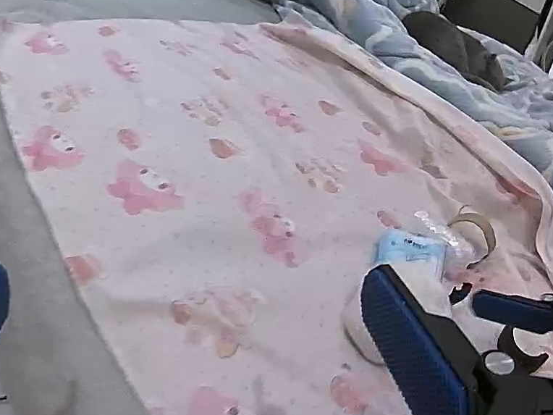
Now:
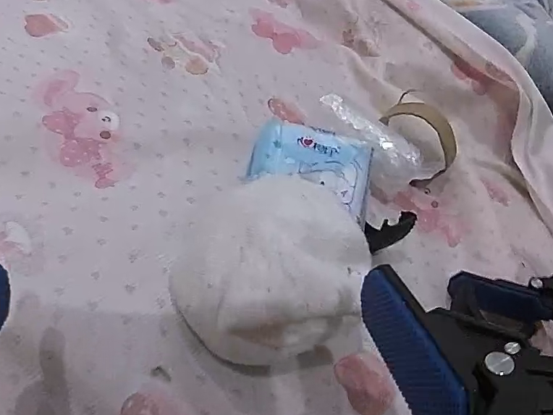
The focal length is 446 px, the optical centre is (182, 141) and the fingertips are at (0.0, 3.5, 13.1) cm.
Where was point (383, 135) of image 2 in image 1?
[452, 236]
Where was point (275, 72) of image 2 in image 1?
[379, 191]
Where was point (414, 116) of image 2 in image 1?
[469, 222]
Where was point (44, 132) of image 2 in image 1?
[252, 231]
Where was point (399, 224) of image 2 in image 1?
[462, 291]
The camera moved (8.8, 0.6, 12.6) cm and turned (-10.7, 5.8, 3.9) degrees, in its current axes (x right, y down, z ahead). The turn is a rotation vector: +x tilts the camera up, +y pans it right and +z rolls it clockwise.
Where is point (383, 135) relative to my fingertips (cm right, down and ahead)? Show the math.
Match in image 1: (452, 236)
Lens distortion: too large to triangulate
Estimated depth ≈ 22.7 cm
Right of the camera ≈ 11.0 cm
Down from the camera ≈ -0.3 cm
From the fingertips = (right, down, depth) - fingertips = (11.0, -0.3, 22.7) - (0.0, 3.5, 13.1) = (11.0, -3.8, 9.6) cm
Is that point where the fingertips would close? no
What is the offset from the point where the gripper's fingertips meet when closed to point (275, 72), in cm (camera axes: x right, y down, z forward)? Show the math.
Match in image 1: (379, 191)
Lens distortion: too large to triangulate
Estimated depth ≈ 29.9 cm
Right of the camera ≈ 6.4 cm
Down from the camera ≈ -4.7 cm
From the fingertips = (right, down, depth) - fingertips = (6.4, -4.7, 29.9) - (0.0, 3.5, 13.1) = (6.4, -8.2, 16.8) cm
Is that point where the fingertips would close? no
